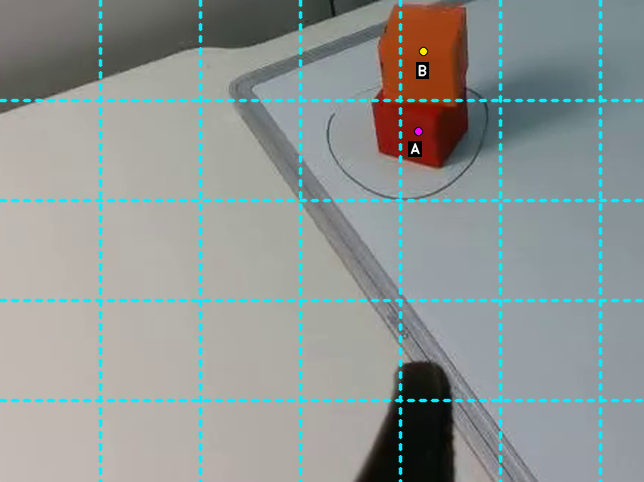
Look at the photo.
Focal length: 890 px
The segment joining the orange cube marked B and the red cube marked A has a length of 6.4 centimetres.
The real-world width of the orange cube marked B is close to 5.7 centimetres.
